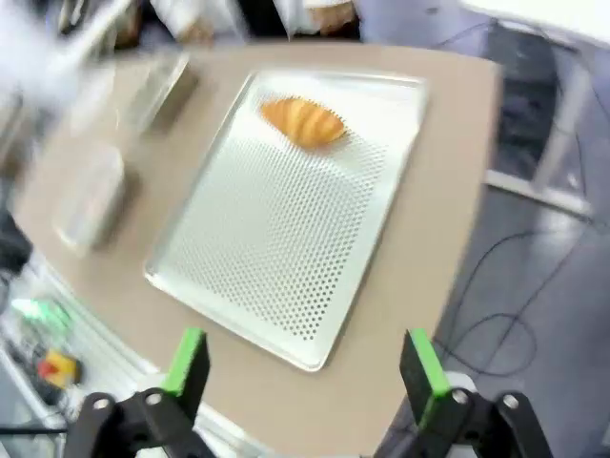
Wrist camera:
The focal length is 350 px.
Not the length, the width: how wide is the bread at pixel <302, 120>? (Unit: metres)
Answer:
0.063
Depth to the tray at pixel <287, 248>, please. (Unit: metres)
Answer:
0.435
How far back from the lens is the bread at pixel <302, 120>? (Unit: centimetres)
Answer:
44.1
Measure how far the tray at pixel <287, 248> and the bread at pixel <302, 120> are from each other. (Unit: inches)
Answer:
6.7
